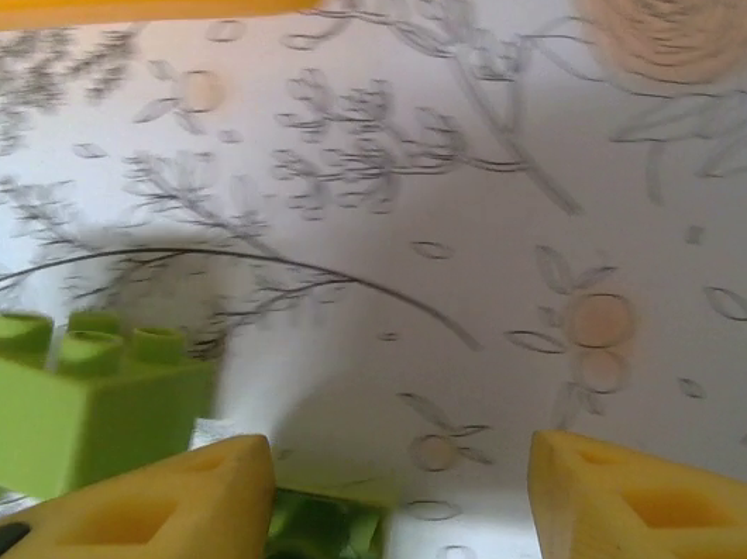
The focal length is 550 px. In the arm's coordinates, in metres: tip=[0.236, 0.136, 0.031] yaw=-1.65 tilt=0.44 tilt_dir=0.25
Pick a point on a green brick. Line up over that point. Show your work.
Green brick: pixel (322, 547)
Spot straight below the gripper: (414, 420)
Error right in the image: about -0.016 m
Error up in the image: about -0.020 m
Image right, in the arm's axes = (cos(yaw), sin(yaw)) = (cos(-1.65), sin(-1.65)) = (-0.079, -0.997)
Image up, in the arm's axes = (-sin(yaw), cos(yaw)) = (0.997, -0.079)
Move = error right * image right + error up * image up = -0.016 * (-0.079, -0.997) + (-0.020) * (0.997, -0.079) = (-0.019, 0.018) m
Goal = tip + move = (0.236, 0.136) + (-0.019, 0.018) = (0.217, 0.154) m
Length of the move = sqrt((-0.019)^2 + 0.018^2) = 0.026 m
Lined up before the move (within 0.02 m)? 0.026 >= 0.02, so no
